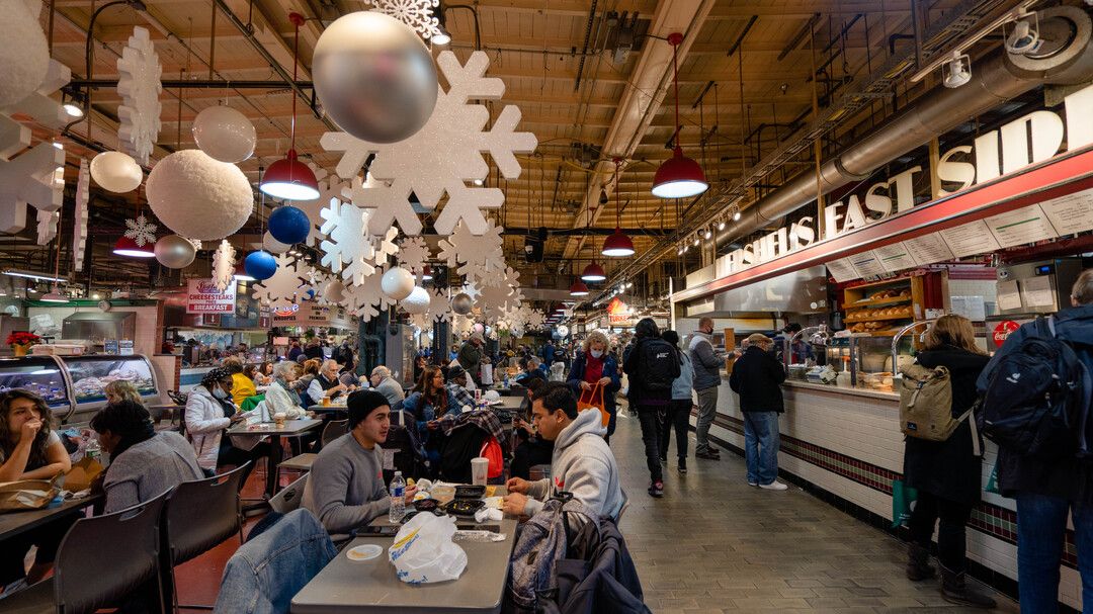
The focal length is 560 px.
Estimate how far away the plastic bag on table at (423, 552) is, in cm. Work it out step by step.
Opposite edges: (388, 555), (466, 555)
True size ≈ 29.4 cm
Apparent size = 466 - 388 = 78 px
Depth = focal length × true size / apparent size = 560 × 29.4 / 78 = 211.1 cm
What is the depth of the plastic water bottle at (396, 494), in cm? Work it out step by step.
Opposite edges: (397, 470), (397, 523)
True size ≈ 27.1 cm
Apparent size = 523 - 470 = 53 px
Depth = focal length × true size / apparent size = 560 × 27.1 / 53 = 286.3 cm
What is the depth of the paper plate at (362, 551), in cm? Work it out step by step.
Opposite edges: (346, 555), (383, 549)
True size ≈ 15.6 cm
Apparent size = √((383 - 346)² + (555 - 549)²) = 37 px
Depth = focal length × true size / apparent size = 560 × 15.6 / 37 = 236.1 cm
